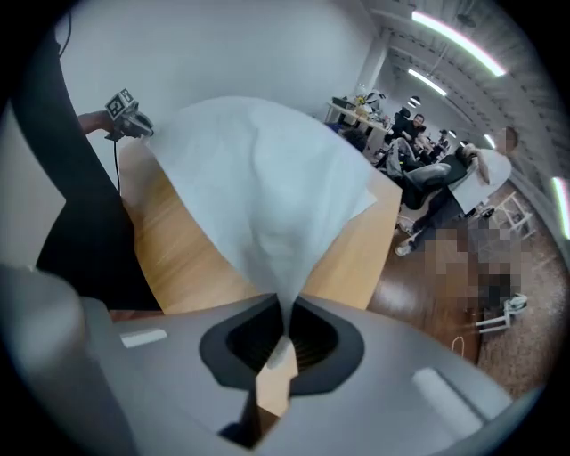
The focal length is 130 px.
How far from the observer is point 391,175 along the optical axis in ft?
3.66

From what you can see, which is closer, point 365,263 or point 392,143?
point 365,263

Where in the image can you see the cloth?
(257, 186)

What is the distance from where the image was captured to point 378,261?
29.1 centimetres

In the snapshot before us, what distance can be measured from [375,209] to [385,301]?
1.25 meters

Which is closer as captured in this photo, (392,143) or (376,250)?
(376,250)

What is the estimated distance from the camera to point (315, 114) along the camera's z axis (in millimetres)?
2112

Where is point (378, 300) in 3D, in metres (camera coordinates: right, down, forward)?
(0.896, 0.707, 1.047)

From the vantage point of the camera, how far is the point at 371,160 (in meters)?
2.40

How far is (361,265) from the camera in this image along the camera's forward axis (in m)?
0.28

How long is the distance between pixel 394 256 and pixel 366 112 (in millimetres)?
1781

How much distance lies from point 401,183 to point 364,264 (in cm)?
133.5

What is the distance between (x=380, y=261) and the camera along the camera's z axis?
0.956 ft

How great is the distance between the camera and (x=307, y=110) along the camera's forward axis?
6.214ft

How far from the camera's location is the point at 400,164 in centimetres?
108.5

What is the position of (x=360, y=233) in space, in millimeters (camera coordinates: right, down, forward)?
(193, 17, 323)

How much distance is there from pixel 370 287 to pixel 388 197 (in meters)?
0.36
